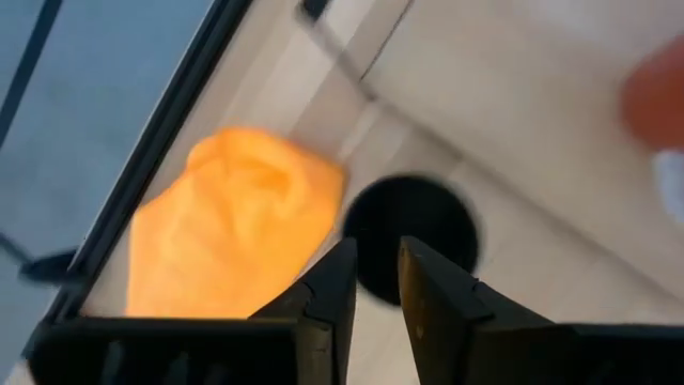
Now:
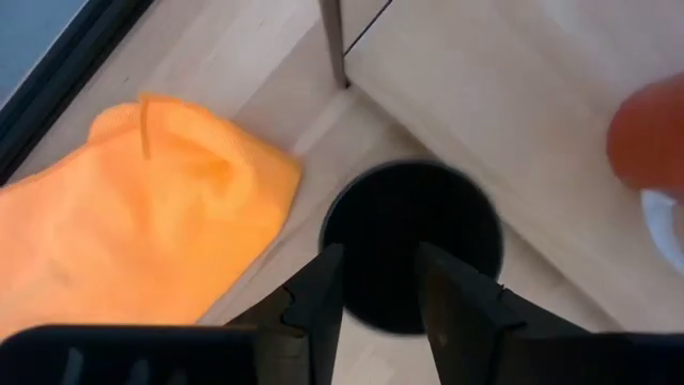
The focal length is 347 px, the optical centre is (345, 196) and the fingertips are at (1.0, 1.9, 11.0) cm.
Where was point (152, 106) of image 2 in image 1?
[227, 136]
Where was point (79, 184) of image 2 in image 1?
[184, 202]
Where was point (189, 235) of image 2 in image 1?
[263, 233]
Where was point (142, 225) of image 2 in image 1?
[229, 228]
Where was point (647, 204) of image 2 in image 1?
[659, 165]
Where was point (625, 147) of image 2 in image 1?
[639, 109]
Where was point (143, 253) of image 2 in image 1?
[231, 250]
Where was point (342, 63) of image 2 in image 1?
[363, 83]
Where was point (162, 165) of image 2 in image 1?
[239, 180]
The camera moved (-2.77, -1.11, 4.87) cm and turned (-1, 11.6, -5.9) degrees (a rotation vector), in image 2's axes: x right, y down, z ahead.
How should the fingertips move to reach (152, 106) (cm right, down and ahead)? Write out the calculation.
Match in image 1: (227, 136)
Lens distortion: small
With the camera's turn undone = (227, 136) rotated by (1, -11.6, 5.9) degrees = (149, 107)
Disparity in x = 149 - 152 = -3 px, too small to triangulate
Depth ~ 20.3 cm
Right of the camera = (x - centre x) * depth / focal length = (152 - 345) * 20.3 / 347 = -11.3 cm
Down from the camera = (y - centre y) * depth / focal length = (106 - 196) * 20.3 / 347 = -5.3 cm
Offset = (right, down, depth) - fingertips = (-11.3, -5.3, 20.3) - (1.0, 1.9, 11.0) = (-12.3, -7.2, 9.3) cm
Between the fingers? no
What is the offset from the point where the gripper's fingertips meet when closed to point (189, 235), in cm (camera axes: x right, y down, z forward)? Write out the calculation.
Match in image 1: (263, 233)
Lens distortion: small
With the camera's turn undone = (263, 233) rotated by (1, -11.6, 5.9) degrees = (181, 216)
Disparity in y = 216 - 235 = -19 px
Pixels from centre = 216 - 196 = 20 px
Depth = (focal length * move down - pixels from centre * move ahead) / disparity = (347 * (-1.11) - 20 * 4.87) / (-19) = (-385.17 - 97.4) / (-19) = -482.57 / (-19) = 25.4 cm
Right of the camera = (x - centre x) * depth / focal length = (189 - 345) * 25.4 / 347 = -11.4 cm
Down from the camera = (y - centre y) * depth / focal length = (235 - 196) * 25.4 / 347 = 2.9 cm
Offset = (right, down, depth) - fingertips = (-11.4, 2.9, 25.4) - (1.0, 1.9, 11.0) = (-12.4, 1.0, 14.4) cm
Between the fingers? no
